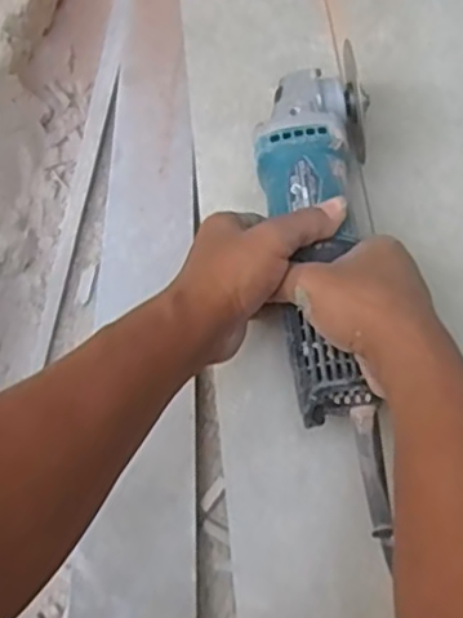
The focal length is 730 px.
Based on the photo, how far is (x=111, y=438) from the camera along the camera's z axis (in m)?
0.341

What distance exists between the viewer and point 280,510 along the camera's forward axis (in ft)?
1.559

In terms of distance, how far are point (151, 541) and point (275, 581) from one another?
113mm

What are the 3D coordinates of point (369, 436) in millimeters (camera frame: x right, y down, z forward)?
(79, 72, 429)

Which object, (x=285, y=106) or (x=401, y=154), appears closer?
(x=285, y=106)

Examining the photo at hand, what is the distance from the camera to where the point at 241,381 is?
1.648 ft

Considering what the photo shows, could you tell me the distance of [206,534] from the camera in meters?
0.549

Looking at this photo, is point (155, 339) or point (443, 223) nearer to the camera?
point (155, 339)

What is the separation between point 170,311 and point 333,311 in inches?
3.52

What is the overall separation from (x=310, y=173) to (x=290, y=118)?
46 mm

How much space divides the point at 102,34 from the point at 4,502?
0.534 meters

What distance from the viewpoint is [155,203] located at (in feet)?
2.049

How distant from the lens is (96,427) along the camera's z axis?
32.6 centimetres

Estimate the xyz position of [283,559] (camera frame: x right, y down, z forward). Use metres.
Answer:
(0.031, 0.150, 0.466)

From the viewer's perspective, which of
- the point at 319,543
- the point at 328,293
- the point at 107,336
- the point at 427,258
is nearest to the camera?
the point at 107,336

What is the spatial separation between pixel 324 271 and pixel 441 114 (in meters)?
0.234

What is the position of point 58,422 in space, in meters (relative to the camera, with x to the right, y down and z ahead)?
(-0.071, 0.046, 0.311)

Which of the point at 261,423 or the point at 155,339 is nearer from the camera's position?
the point at 155,339

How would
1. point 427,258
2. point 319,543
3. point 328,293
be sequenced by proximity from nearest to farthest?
point 328,293, point 319,543, point 427,258

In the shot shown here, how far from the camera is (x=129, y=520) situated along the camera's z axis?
0.545 metres

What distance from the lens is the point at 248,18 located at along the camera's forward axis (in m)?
0.597

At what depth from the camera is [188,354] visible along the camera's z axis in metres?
0.391

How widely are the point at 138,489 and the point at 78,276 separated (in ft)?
0.591
